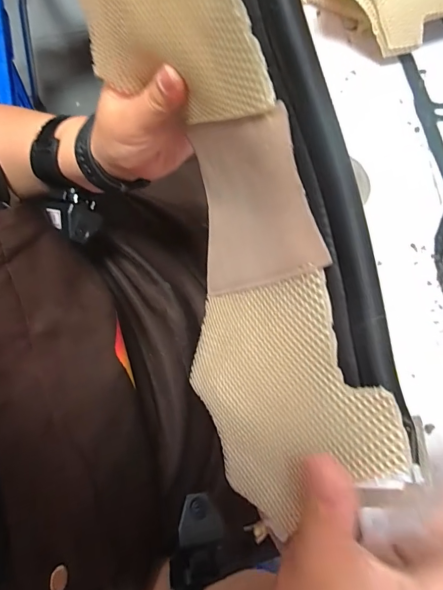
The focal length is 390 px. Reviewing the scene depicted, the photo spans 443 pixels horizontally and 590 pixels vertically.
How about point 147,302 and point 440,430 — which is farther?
point 147,302

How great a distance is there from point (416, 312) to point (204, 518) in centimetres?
21.7

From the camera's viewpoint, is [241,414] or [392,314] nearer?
[241,414]

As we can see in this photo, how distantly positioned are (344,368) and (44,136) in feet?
0.909

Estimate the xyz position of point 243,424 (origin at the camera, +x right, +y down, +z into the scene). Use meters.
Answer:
(0.010, 0.075, 0.247)

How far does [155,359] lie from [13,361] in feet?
0.492

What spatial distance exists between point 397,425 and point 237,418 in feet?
0.357

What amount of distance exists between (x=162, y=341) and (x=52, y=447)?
150 millimetres

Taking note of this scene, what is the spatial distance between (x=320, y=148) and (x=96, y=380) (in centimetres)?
20.1

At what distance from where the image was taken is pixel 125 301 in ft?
1.185

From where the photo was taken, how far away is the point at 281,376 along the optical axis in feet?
0.721

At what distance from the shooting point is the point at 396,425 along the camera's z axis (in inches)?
6.23

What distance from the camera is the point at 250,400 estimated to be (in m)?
0.243

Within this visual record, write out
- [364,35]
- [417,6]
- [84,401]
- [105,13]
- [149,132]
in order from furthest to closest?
[364,35] > [417,6] > [84,401] > [149,132] > [105,13]

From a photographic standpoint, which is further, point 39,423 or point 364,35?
point 364,35

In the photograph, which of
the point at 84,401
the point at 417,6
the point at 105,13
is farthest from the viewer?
the point at 417,6

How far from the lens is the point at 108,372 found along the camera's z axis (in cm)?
27.2

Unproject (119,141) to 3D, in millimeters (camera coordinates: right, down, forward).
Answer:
(-66, -97, 232)

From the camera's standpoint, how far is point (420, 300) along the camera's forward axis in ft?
1.093

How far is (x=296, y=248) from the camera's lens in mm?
168

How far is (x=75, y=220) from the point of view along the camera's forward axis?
306 millimetres

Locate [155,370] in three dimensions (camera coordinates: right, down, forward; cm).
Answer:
(-6.3, 6.7, 36.0)

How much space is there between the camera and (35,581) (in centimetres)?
20.4
